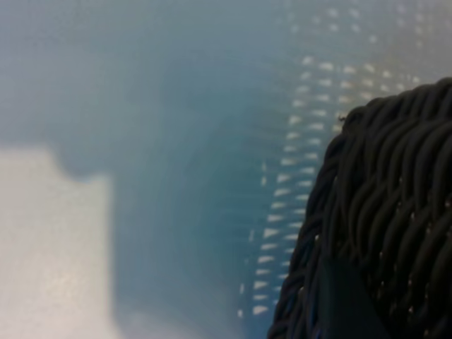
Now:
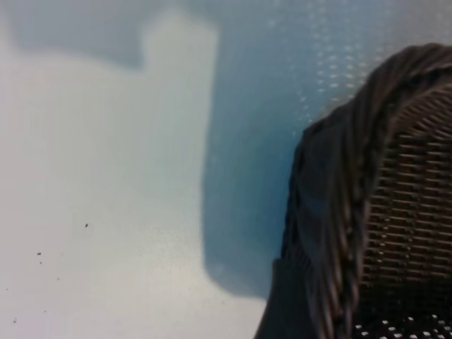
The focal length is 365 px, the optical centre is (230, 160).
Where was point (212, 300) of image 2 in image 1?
out of view
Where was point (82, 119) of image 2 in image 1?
out of view
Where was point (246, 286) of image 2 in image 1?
out of view
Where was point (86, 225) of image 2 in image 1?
out of view
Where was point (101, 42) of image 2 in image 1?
out of view
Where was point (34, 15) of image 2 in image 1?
out of view
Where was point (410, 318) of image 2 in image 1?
out of view
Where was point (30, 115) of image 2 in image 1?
out of view
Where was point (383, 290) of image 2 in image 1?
out of view
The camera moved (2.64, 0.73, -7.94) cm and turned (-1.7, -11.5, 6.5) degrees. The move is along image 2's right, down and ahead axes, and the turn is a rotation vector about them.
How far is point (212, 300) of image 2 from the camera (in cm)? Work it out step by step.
Match in image 1: out of view, so can't triangulate
Depth by eye ≈ 21.5 cm
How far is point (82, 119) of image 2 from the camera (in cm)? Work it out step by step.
Match in image 1: out of view, so can't triangulate
Depth by eye ≈ 17.2 cm
